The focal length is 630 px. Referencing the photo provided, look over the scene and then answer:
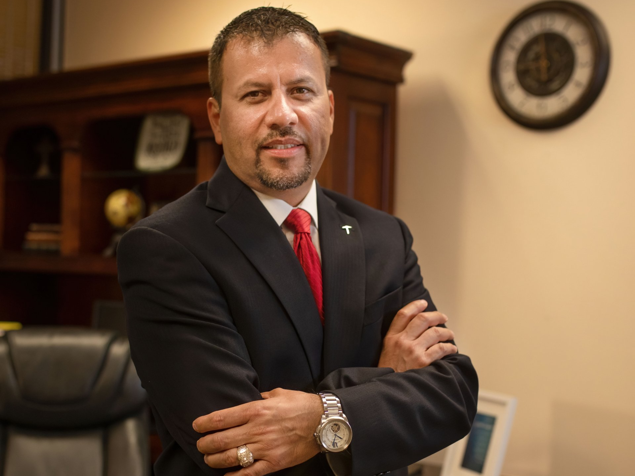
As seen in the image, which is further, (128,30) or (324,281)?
(128,30)

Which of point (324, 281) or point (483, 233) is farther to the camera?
point (483, 233)

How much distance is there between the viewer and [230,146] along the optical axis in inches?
52.8

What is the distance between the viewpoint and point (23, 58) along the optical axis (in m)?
4.00

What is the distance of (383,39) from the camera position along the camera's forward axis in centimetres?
287

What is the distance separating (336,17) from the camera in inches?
118

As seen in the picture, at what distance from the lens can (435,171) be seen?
275 centimetres

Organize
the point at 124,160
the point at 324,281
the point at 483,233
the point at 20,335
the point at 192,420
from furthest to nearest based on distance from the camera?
the point at 124,160, the point at 483,233, the point at 20,335, the point at 324,281, the point at 192,420

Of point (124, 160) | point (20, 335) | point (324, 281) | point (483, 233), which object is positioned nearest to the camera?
point (324, 281)

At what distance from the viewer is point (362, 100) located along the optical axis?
2.62 metres

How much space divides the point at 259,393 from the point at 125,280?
0.34 metres

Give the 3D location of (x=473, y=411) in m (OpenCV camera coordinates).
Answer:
(0.33, 0.37, 1.34)

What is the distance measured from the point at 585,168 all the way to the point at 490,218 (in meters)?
0.41

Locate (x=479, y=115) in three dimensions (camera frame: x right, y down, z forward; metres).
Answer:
(0.67, -0.51, 2.61)

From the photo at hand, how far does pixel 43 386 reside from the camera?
2.11m

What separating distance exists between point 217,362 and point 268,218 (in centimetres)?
33

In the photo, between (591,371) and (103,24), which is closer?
(591,371)

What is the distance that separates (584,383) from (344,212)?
139 cm

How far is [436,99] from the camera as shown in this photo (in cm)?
273

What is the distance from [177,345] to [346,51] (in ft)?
5.43

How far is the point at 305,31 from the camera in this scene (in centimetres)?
134

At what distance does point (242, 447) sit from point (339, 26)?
2355 mm

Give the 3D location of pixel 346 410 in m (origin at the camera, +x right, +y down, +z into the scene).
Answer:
(0.05, 0.31, 1.14)
